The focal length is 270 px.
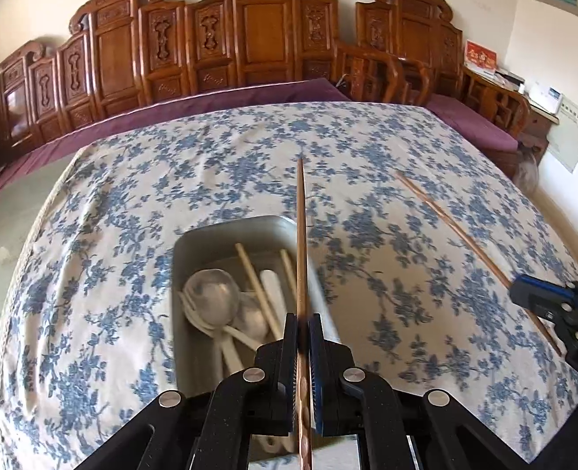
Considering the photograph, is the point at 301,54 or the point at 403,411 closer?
the point at 403,411

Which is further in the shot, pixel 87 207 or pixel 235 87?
pixel 235 87

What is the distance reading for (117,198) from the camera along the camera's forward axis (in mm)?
380

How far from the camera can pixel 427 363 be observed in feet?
0.693

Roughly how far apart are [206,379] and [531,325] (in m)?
0.380

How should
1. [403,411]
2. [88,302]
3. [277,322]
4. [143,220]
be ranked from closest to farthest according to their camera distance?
1. [403,411]
2. [277,322]
3. [88,302]
4. [143,220]

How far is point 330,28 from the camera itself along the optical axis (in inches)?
39.67

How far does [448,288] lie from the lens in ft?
0.884

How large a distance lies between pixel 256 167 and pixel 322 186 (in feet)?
0.363

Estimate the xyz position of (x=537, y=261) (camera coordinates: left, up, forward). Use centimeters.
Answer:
(-39.3, -3.3, 29.4)

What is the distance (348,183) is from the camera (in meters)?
0.395

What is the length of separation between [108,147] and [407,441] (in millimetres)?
702

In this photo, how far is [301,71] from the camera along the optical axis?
1115 millimetres

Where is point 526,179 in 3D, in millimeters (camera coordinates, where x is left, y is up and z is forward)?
(-1515, 399, 1224)

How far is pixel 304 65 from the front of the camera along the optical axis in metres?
1.100

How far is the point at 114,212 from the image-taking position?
35.6 centimetres

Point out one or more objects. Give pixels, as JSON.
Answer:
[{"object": "chopstick", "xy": [301, 236]}]

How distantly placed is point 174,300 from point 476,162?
617mm
